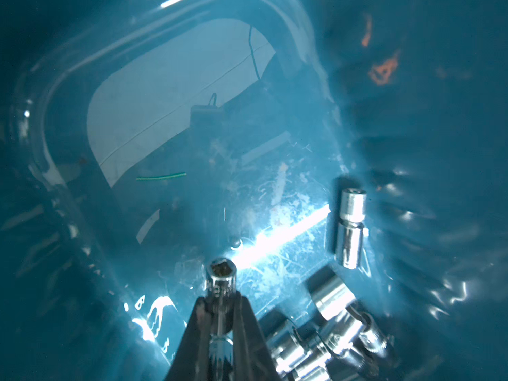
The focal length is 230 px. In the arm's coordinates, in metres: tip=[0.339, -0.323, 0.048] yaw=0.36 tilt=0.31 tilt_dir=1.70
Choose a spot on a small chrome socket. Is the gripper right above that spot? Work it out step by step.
Small chrome socket: pixel (221, 279)
Where the gripper would land: (221, 305)
Gap right in the image ≈ 0.000 m
Gap up in the image ≈ 0.016 m
Image right, in the arm's axes = (cos(yaw), sin(yaw)) = (cos(0.36), sin(0.36)) = (0.936, 0.352)
Image up, in the arm's axes = (-sin(yaw), cos(yaw)) = (-0.352, 0.936)
Move = gap right * image right + gap up * image up = 0.000 * (0.936, 0.352) + 0.016 * (-0.352, 0.936) = (-0.006, 0.015) m
Target = tip + move = (0.339, -0.323) + (-0.006, 0.015) = (0.333, -0.308) m
Length of the move = sqrt((-0.006)^2 + 0.015^2) = 0.016 m
Lined up (within 0.02 m)? 0.016 < 0.02, so yes
